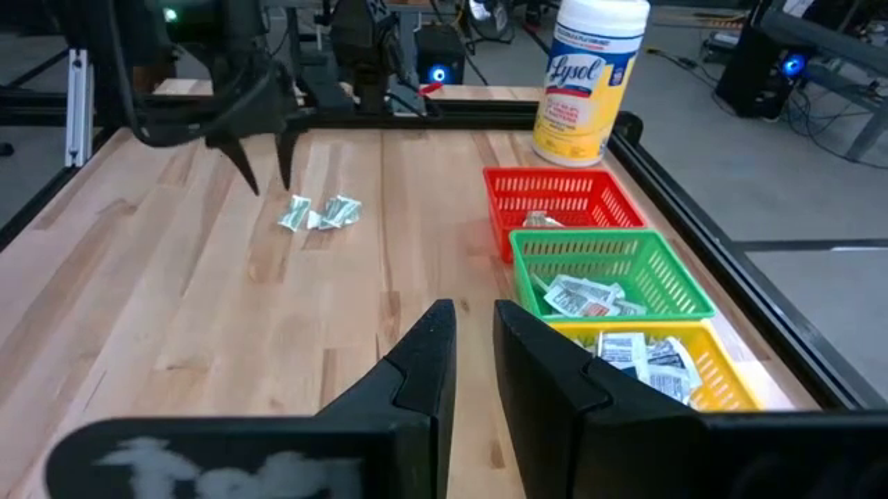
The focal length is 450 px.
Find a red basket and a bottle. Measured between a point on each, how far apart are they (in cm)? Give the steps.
Red basket: at (580, 198), depth: about 54.5 cm
Bottle: at (600, 27), depth: about 52.7 cm
Offset across the image: about 20.1 cm
Depth offset = 54.5 - 52.7 = 1.8 cm
Total distance = sqrt(offset across the image^2 + depth offset^2) = sqrt(20.1^2 + 1.8^2) = 20.2 cm
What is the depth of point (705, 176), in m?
2.534
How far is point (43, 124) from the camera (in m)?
0.623
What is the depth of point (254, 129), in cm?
38.4
